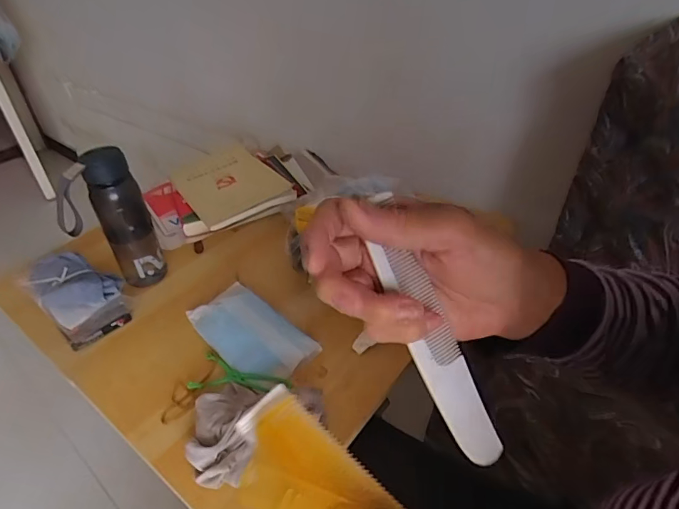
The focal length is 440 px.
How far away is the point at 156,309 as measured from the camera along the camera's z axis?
2.214 feet

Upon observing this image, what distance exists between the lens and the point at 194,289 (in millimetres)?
707

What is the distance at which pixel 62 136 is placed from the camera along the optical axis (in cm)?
238.7

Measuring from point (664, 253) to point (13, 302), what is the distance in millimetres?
962

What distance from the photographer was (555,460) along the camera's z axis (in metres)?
0.62

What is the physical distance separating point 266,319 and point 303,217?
186 mm

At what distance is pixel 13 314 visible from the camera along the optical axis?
0.67 metres

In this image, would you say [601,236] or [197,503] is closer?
[197,503]

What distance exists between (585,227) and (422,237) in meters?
0.56

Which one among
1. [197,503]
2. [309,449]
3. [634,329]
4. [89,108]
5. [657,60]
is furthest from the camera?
[89,108]

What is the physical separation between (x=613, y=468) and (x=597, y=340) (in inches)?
15.99

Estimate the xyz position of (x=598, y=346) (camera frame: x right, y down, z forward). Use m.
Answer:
(0.177, 0.063, 0.315)

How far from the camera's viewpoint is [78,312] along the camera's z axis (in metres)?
0.62

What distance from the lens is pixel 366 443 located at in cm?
61.6

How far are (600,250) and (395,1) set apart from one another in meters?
0.46

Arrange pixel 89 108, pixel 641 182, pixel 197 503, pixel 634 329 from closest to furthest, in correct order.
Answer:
pixel 634 329 < pixel 197 503 < pixel 641 182 < pixel 89 108

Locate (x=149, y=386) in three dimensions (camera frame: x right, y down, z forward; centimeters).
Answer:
(-25.3, 17.4, 56.8)

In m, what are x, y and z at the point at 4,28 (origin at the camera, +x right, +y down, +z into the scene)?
(-1.356, -0.913, 1.696)

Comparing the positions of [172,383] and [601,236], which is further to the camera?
[601,236]

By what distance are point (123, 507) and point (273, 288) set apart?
66.1 centimetres

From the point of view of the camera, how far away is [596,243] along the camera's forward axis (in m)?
0.68

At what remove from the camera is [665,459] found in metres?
0.60

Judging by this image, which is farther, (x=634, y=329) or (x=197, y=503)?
(x=197, y=503)
